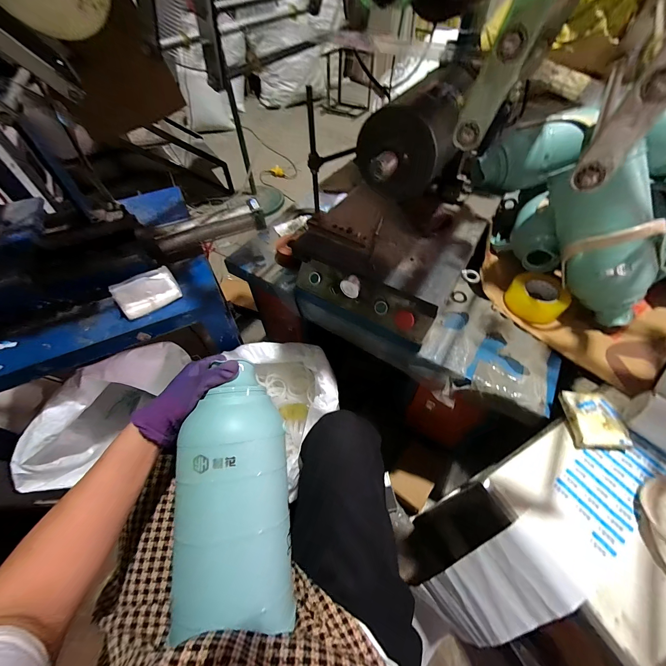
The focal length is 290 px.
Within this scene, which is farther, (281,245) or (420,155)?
(281,245)

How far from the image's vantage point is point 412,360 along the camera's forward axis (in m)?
0.690

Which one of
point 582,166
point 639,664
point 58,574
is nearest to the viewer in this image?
point 582,166

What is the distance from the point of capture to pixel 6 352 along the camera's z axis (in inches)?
22.33

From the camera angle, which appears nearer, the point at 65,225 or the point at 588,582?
the point at 588,582

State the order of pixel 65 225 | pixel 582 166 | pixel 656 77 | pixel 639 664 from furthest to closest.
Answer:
pixel 65 225, pixel 639 664, pixel 582 166, pixel 656 77

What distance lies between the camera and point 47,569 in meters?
0.301

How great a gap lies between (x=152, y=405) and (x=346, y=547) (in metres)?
0.333

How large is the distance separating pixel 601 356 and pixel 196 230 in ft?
3.160

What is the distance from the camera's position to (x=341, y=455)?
1.639 feet

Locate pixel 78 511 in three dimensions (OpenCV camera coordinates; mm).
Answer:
(-281, 197, 324)

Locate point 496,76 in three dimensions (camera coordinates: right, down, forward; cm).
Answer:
(14.6, -22.9, 26.2)

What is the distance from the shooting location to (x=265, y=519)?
15.04 inches

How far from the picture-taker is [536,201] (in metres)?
0.781

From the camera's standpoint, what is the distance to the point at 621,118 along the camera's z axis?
24.2 cm

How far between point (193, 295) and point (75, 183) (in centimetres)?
47.9

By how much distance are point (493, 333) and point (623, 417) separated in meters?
0.267

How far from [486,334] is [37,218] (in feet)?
3.473

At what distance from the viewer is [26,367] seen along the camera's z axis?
543 millimetres

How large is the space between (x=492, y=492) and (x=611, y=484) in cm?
19.5

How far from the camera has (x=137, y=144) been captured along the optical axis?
1.591 meters

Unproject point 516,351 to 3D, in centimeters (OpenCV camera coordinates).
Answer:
(41.0, 4.1, 65.4)
